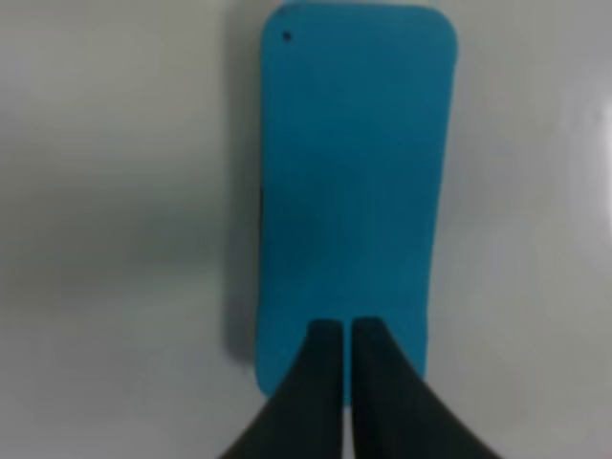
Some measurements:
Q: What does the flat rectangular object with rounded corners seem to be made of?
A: It seems to be made of smooth plastic.
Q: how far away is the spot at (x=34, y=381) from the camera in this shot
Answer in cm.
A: Its depth is about 15.5 cm.
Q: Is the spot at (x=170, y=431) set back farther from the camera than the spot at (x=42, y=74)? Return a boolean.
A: True
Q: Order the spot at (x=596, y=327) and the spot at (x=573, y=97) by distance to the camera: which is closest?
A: I'd say the spot at (x=573, y=97).
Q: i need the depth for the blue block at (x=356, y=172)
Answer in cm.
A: The blue block at (x=356, y=172) sits about 13.0 cm away.
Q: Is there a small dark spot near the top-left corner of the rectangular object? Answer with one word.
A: Yes
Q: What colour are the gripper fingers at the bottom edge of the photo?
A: Black or very dark grey
